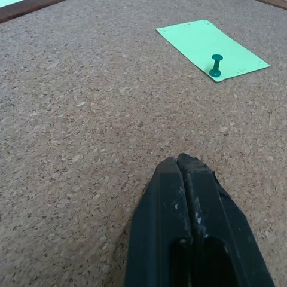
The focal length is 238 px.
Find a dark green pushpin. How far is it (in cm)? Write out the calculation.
Location: (215, 65)
Opposite edges: (214, 76), (217, 54)
Apparent size = √((217 - 214)² + (76 - 54)²) = 22 px
Actual size ≈ 1.3 cm
Distance from the camera = focal length × actual size / apparent size = 238 × 1.3 / 22 = 14.1 cm
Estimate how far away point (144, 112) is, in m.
0.127
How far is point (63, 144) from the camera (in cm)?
11.0
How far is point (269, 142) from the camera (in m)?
0.121
